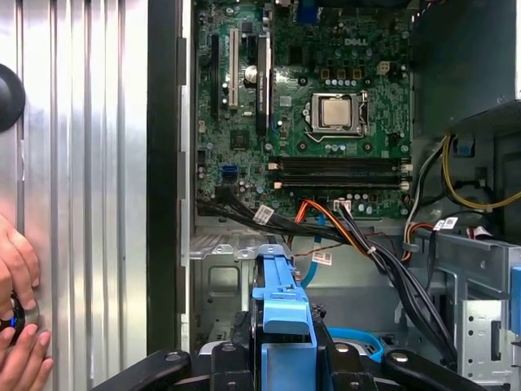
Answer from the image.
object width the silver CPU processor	4.7 cm
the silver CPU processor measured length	7.2 cm
